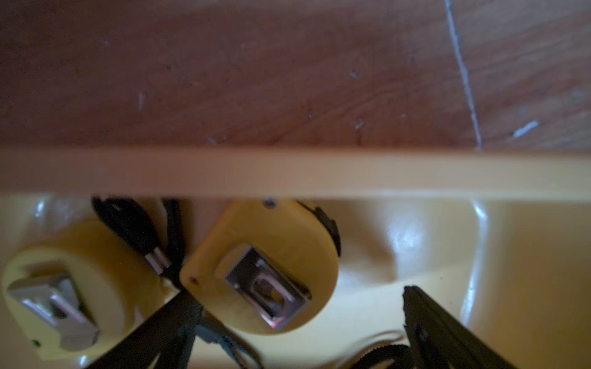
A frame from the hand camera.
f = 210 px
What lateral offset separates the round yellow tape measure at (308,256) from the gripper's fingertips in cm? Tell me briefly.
Around 0.4 cm right.

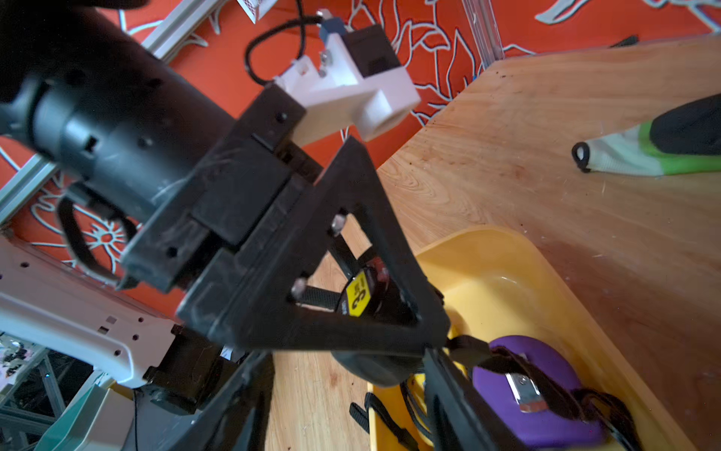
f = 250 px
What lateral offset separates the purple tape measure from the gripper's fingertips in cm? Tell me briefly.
Around 11.3 cm right.

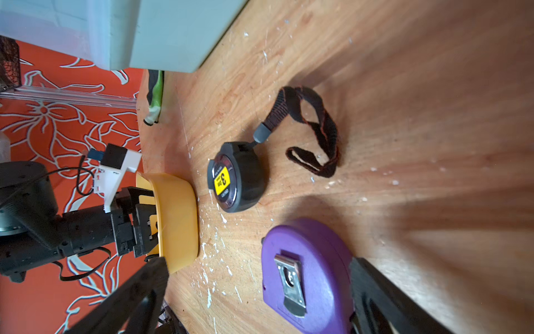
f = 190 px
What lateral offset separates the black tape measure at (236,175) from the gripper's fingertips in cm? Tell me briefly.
Around 2.2 cm left.

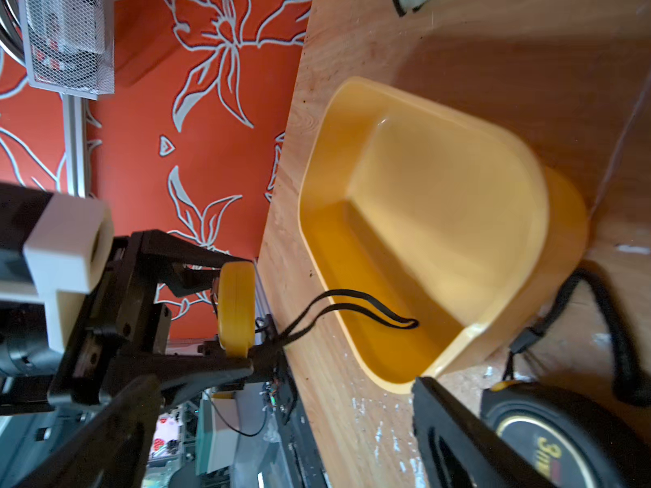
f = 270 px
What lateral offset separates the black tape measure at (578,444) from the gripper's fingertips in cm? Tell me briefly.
Around 12.0 cm right.

